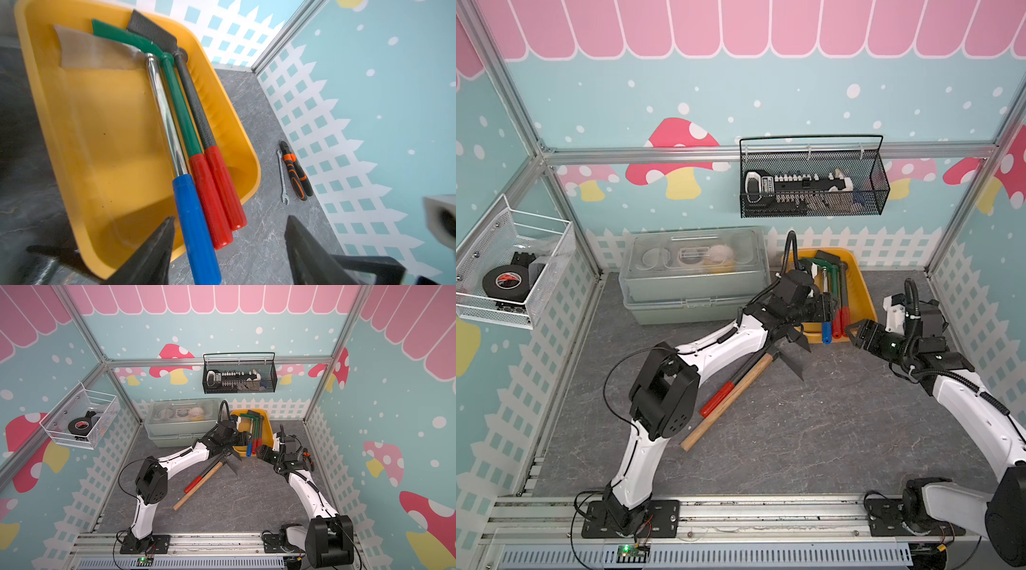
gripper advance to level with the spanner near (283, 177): 27.2 centimeters
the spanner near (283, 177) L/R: right
